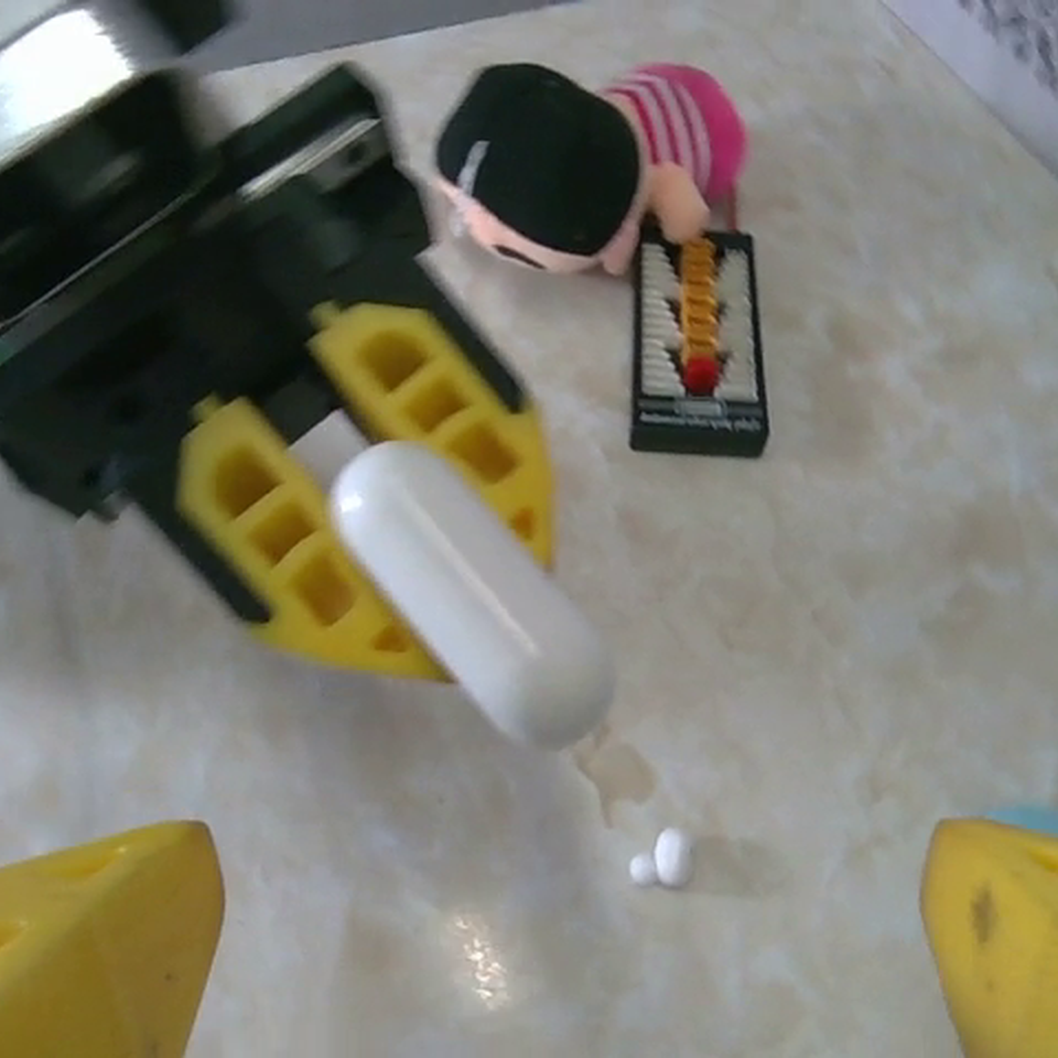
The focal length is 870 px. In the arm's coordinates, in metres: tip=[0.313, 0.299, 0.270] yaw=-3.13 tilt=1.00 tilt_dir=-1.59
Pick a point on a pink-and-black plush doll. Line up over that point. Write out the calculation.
Pink-and-black plush doll: pixel (556, 166)
Spot straight below the gripper: (537, 1006)
Offset right in the image ≈ 0.004 m
Offset up in the image ≈ 0.347 m
Image right, in the arm's axes = (cos(yaw), sin(yaw)) = (cos(-3.13), sin(-3.13)) = (-1.000, -0.012)
Image up, in the arm's axes = (-sin(yaw), cos(yaw)) = (0.012, -1.000)
Move = offset right * image right + offset up * image up = 0.004 * (-1.000, -0.012) + 0.347 * (0.012, -1.000) = (0.000, -0.347) m
New position = tip + move = (0.313, 0.299) + (0.000, -0.347) = (0.313, -0.048) m
Distance to move = sqrt(0.000^2 + (-0.347)^2) = 0.347 m
Lined up already (within 0.02 m)? 0.347 >= 0.02, so no
